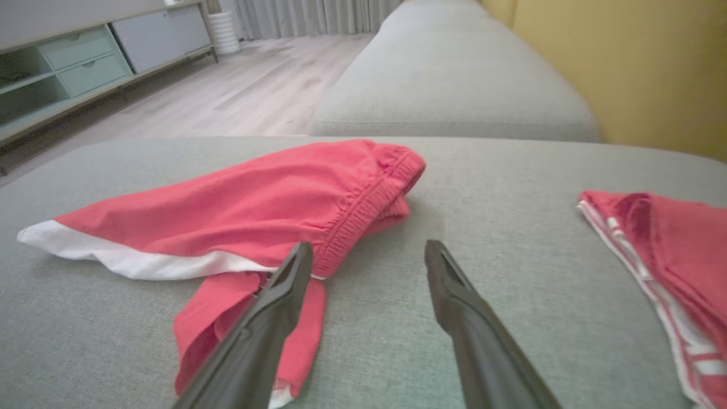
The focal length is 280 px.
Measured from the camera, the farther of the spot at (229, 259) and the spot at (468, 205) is the spot at (468, 205).
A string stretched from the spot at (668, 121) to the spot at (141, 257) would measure 0.691 metres.
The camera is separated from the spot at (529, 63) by 0.633 metres.
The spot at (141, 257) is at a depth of 0.212 metres.
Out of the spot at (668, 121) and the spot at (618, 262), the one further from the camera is the spot at (668, 121).
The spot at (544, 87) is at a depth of 0.535 metres.
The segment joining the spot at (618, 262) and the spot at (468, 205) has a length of 0.113 metres.
